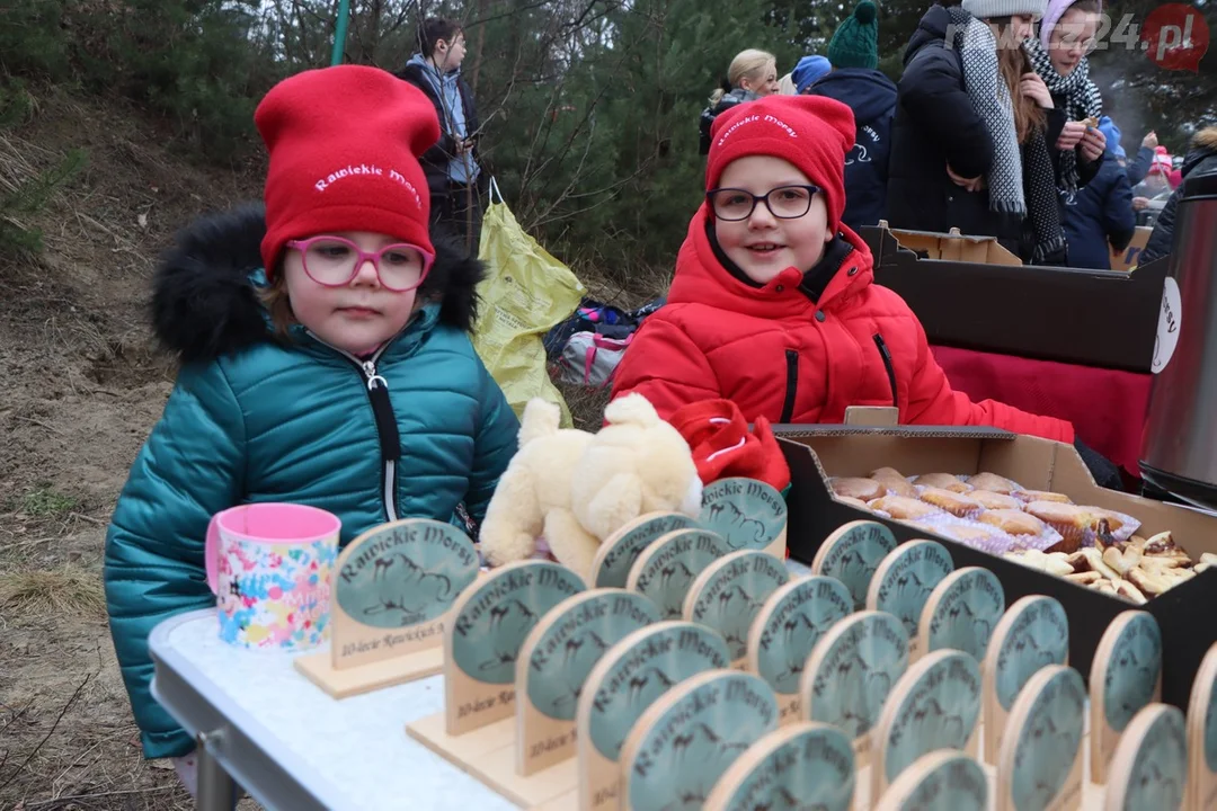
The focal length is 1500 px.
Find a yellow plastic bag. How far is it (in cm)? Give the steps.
Pixel: (520, 306)
Edges: (492, 180), (522, 411)
Apparent size = √((522 - 492)² + (411 - 180)²) = 233 px
Physical size ≈ 49.9 cm
Depth = focal length × physical size / apparent size = 1500 × 49.9 / 233 = 321.2 cm
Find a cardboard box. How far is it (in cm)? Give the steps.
Pixel: (1028, 305)
Edges: (877, 278), (1156, 330)
Apparent size = √((1156 - 877)² + (330 - 278)²) = 284 px
Physical size ≈ 40.5 cm
Depth = focal length × physical size / apparent size = 1500 × 40.5 / 284 = 213.9 cm
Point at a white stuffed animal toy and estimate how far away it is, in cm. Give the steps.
Pixel: (586, 482)
Edges: (481, 533), (685, 443)
Apparent size = √((685 - 481)² + (533 - 443)²) = 223 px
Physical size ≈ 18.3 cm
Depth = focal length × physical size / apparent size = 1500 × 18.3 / 223 = 123.1 cm
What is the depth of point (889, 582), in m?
1.14
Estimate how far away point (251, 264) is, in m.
1.54
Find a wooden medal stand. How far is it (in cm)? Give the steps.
Pixel: (382, 598)
Edges: (331, 693), (445, 525)
Apparent size = √((445 - 331)² + (693 - 525)²) = 203 px
Physical size ≈ 15.5 cm
Depth = focal length × physical size / apparent size = 1500 × 15.5 / 203 = 114.5 cm
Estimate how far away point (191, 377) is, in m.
1.48
